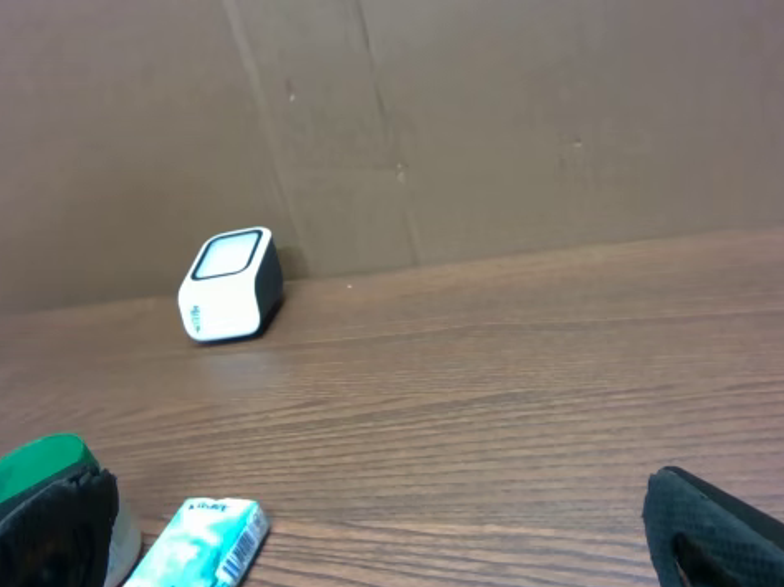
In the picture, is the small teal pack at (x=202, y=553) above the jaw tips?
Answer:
No.
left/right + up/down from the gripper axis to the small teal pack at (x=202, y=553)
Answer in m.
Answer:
You'd move 0.105 meters to the left and 0.181 meters down.
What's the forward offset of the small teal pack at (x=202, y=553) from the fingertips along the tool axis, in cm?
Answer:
Still 13.7 centimeters.
